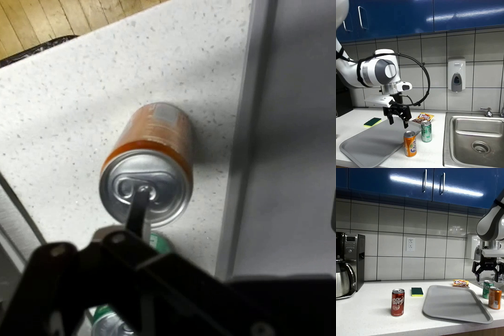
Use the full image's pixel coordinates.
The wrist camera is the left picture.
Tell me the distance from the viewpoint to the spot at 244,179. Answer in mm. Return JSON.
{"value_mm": 298}

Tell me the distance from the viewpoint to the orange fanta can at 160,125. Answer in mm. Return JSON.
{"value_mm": 220}

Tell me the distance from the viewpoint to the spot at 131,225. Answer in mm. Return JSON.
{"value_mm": 129}

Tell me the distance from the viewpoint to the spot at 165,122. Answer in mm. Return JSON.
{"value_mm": 229}

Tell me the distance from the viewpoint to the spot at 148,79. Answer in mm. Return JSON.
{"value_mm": 276}

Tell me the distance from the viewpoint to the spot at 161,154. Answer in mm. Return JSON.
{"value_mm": 184}

